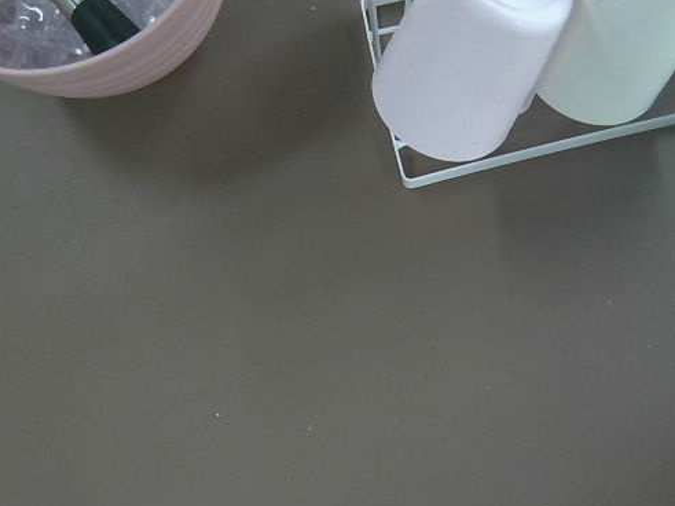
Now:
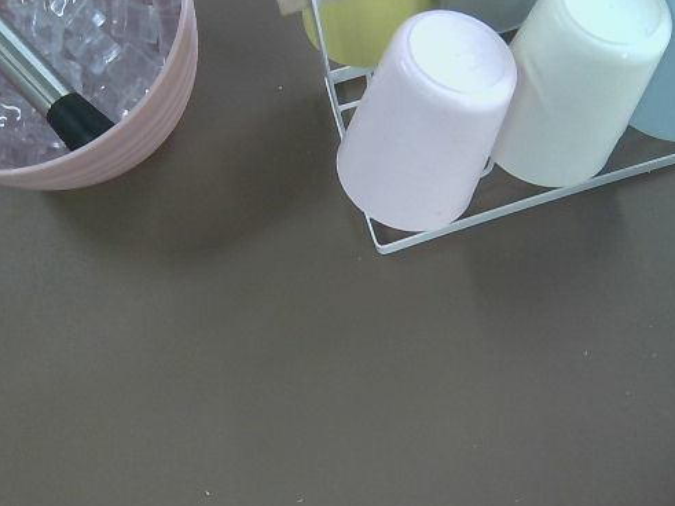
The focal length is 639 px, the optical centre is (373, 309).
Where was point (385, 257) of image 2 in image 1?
[411, 192]
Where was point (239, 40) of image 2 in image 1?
out of view
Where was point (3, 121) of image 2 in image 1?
[24, 22]
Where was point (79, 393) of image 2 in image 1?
[92, 310]
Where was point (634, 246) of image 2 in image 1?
[668, 198]
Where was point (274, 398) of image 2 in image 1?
[289, 327]
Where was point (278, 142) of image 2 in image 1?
[307, 65]
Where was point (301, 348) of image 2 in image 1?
[320, 279]
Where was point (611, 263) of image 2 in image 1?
[642, 213]
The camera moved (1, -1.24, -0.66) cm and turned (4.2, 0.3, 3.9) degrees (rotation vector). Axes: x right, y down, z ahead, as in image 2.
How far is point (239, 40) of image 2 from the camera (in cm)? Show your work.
Match in image 1: out of view, so can't triangulate
Estimated depth ≈ 46.3 cm
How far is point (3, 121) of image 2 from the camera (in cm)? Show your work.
Match in image 1: (24, 22)
Lens distortion: small
With the camera's turn undone = (24, 22) rotated by (-4.2, -0.3, -3.9) degrees = (13, 99)
Parallax in y = 99 - 121 = -22 px
Pixels from centre = 99 - 309 = -210 px
Depth = (focal length * move down - pixels from centre * move ahead) / parallax = (639 * (-1.24) - (-210) * (-0.66)) / (-22) = (-792.36 - 138.6) / (-22) = -930.96 / (-22) = 42.3 cm
